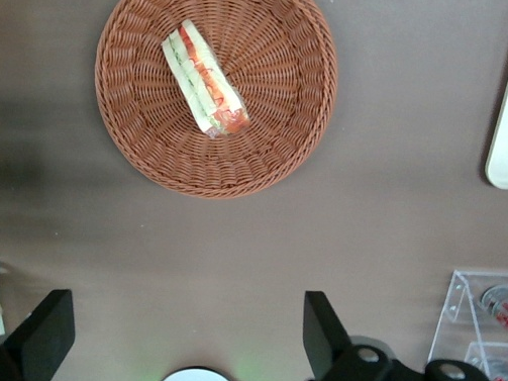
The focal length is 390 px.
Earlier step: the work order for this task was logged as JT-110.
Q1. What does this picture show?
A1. It shows a robot gripper's view from above of a wrapped sandwich in a round wicker basket, with a clear container off to one side.

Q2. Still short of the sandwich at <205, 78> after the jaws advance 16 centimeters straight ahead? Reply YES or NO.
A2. YES

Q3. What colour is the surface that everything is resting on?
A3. The surface is a brownish grey.

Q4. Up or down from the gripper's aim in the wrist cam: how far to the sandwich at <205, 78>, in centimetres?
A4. up by 10.8

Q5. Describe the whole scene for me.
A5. A round woven basket with a wrapped sandwich in it sits on a plain, smooth surface. Dark gripper fingers reach in from the bottom edge, and a clear plastic container with something inside is partly visible at the lower right. Parts of a few pale objects also show at the edges of the view.

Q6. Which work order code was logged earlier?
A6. Work order JT-110.

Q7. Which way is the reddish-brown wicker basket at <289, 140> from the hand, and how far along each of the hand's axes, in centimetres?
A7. right by 10.5, then up by 3.2, then forward by 36.6

